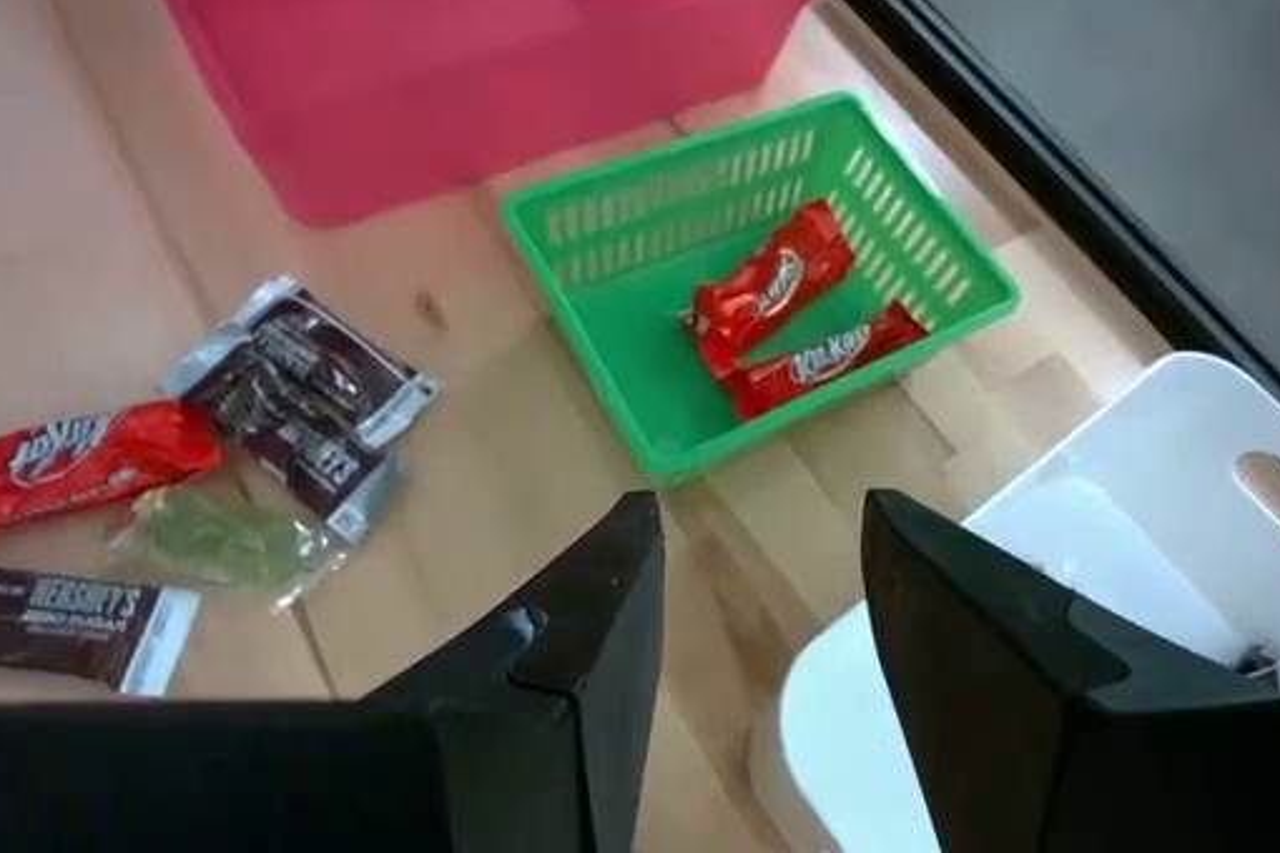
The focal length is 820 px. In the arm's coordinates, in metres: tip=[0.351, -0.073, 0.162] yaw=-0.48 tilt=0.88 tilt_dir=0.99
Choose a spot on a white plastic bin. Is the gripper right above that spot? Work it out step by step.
White plastic bin: at (1163, 492)
Where the gripper would land: (678, 723)
Gap right in the image ~ 0.174 m
Gap up in the image ~ 0.078 m
Image right, in the arm's axes = (cos(yaw), sin(yaw)) = (cos(-0.48), sin(-0.48)) = (0.887, -0.462)
Image up, in the arm's axes = (-sin(yaw), cos(yaw)) = (0.462, 0.887)
Move = gap right * image right + gap up * image up = 0.174 * (0.887, -0.462) + 0.078 * (0.462, 0.887) = (0.190, -0.011) m
New position = tip + move = (0.351, -0.073) + (0.190, -0.011) = (0.541, -0.084) m
Length of the move = sqrt(0.190**2 + (-0.011)**2) = 0.190 m
Lined up (within 0.02 m)? 0.190 >= 0.02, so no
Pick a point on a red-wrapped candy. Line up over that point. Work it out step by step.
Red-wrapped candy: at (58, 472)
Where the gripper would land: (678, 723)
Gap right in the image ~ -0.193 m
Gap up in the image ~ 0.064 m
Image right, in the arm's axes = (cos(yaw), sin(yaw)) = (cos(-0.48), sin(-0.48)) = (0.887, -0.462)
Image up, in the arm's axes = (-sin(yaw), cos(yaw)) = (0.462, 0.887)
Move = gap right * image right + gap up * image up = -0.193 * (0.887, -0.462) + 0.064 * (0.462, 0.887) = (-0.142, 0.146) m
New position = tip + move = (0.351, -0.073) + (-0.142, 0.146) = (0.209, 0.073) m
Length of the move = sqrt((-0.142)**2 + 0.146**2) = 0.204 m
Already lined up (within 0.02 m)? 0.204 >= 0.02, so no
